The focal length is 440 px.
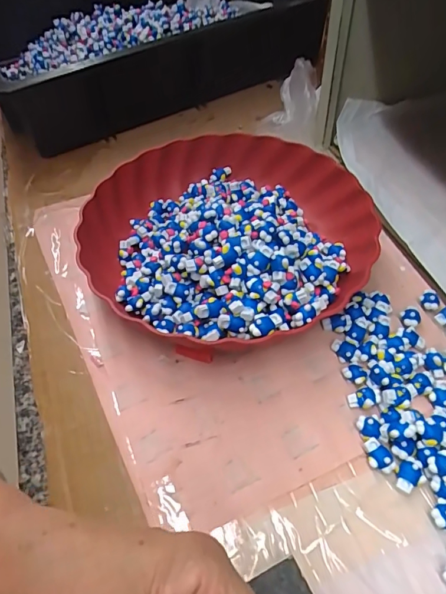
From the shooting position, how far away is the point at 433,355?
0.317 m

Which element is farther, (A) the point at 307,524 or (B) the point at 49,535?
(A) the point at 307,524

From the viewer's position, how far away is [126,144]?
549 mm

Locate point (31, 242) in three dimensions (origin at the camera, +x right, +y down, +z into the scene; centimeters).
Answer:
(-19.1, -5.5, 43.7)

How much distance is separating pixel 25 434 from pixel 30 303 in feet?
0.402

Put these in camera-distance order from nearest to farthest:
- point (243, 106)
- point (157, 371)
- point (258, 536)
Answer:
point (258, 536), point (157, 371), point (243, 106)

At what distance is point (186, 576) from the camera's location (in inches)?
6.21

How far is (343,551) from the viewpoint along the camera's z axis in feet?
0.830

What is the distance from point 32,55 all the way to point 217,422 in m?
0.653

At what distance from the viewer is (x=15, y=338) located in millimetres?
365

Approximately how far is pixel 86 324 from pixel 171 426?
0.121m

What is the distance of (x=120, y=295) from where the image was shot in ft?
1.145

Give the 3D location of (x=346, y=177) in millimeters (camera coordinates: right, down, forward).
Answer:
(114, -110, 403)

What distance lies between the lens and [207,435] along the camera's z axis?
0.298m

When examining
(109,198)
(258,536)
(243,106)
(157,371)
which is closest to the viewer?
(258,536)

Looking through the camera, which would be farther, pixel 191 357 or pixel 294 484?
pixel 191 357

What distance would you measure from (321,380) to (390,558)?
11.8 cm

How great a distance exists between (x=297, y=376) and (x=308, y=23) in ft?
1.714

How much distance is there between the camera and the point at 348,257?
383mm

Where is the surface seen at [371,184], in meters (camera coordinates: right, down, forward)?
(0.145, -0.110, 0.429)

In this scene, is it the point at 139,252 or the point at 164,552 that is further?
the point at 139,252

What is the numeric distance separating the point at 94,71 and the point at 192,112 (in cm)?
13.3

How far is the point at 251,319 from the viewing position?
30.6cm
